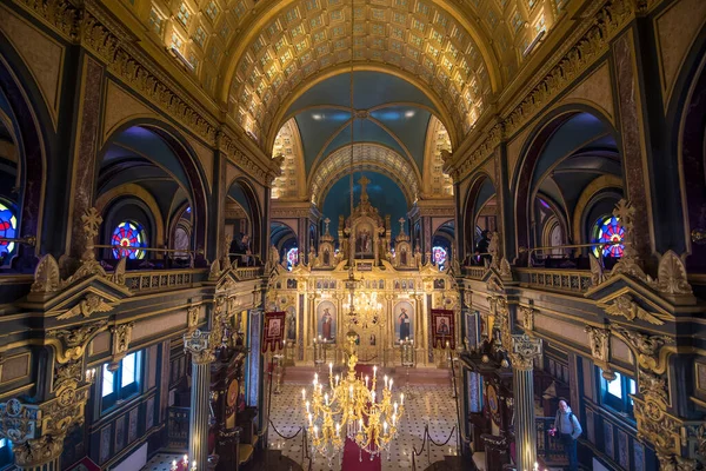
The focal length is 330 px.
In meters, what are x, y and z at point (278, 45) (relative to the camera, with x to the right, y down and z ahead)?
(-2.65, -6.74, 11.57)

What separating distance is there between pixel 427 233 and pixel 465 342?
34.2 ft

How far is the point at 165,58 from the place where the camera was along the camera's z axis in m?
6.97

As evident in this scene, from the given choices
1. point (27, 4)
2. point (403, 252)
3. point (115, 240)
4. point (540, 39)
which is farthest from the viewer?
point (403, 252)

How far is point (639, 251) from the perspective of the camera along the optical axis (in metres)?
4.50

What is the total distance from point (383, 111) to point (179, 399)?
58.0 ft

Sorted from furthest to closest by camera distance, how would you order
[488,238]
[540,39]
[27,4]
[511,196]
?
[488,238]
[511,196]
[540,39]
[27,4]

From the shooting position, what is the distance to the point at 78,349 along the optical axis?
15.9ft

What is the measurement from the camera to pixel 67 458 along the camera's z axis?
8.95 metres

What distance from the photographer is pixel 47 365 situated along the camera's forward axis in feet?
14.7

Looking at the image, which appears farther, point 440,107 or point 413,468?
point 440,107

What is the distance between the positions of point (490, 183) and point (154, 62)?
10.6 meters

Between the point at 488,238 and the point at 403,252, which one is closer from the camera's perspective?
the point at 488,238

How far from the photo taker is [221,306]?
31.8 ft

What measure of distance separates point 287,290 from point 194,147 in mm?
13480

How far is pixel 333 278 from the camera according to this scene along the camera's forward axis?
20.8 meters

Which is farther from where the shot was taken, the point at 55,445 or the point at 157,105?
the point at 157,105

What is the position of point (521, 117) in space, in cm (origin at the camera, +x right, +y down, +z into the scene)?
(425, -297, 820)

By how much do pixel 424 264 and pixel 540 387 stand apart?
9928 millimetres

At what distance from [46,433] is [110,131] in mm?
4747

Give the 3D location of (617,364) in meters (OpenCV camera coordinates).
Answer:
(4.14, 2.02, 5.11)

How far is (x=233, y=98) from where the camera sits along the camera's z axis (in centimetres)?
1044

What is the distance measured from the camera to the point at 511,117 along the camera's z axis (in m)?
8.69
